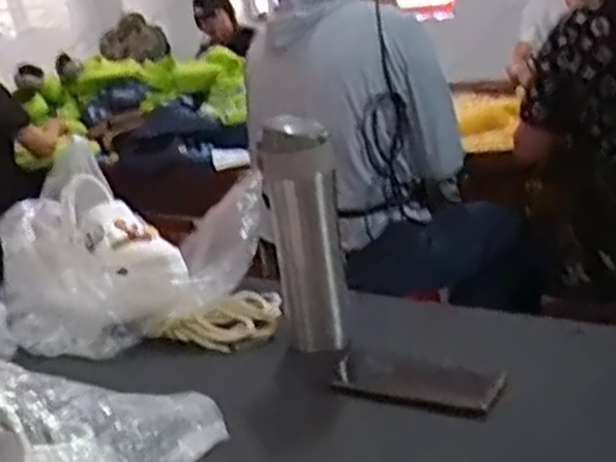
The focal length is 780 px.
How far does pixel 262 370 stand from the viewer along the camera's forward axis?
2.401 feet

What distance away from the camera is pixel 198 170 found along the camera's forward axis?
2243 mm

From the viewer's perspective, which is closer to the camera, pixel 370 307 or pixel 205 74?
pixel 370 307

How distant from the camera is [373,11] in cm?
138.3

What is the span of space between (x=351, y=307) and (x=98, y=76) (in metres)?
2.158

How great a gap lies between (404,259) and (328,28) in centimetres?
47.1

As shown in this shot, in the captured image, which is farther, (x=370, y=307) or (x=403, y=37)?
(x=403, y=37)

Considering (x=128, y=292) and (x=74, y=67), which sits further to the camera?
(x=74, y=67)

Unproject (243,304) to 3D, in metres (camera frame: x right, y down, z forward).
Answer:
(-0.069, 0.079, 0.841)

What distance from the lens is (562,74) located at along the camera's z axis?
4.553 feet

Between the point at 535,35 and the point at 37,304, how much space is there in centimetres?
202.2

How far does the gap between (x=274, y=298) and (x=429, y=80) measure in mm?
628

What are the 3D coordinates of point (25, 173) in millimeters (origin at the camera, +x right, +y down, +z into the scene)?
(-844, -172, 2327)

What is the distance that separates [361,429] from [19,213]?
2.105 ft

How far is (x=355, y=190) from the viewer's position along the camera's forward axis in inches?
55.95

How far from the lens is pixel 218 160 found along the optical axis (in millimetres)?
2214

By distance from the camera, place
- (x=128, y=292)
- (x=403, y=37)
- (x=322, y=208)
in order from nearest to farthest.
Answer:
(x=322, y=208)
(x=128, y=292)
(x=403, y=37)

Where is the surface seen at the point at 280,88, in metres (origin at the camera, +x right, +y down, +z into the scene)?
(-0.052, -0.264, 1.447)

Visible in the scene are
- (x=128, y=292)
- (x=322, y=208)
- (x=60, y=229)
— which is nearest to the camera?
(x=322, y=208)

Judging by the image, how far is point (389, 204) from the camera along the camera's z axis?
1.444m

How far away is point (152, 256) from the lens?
32.86 inches

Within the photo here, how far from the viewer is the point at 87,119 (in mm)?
2740

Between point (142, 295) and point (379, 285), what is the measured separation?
0.816 metres
